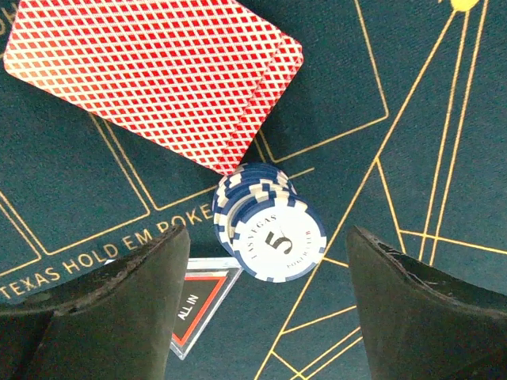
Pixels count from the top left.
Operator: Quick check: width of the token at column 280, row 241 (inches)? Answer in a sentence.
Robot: The token at column 280, row 241 is approximately 1.5 inches in width.
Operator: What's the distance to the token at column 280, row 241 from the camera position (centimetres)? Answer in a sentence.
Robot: The token at column 280, row 241 lies at roughly 14.5 centimetres from the camera.
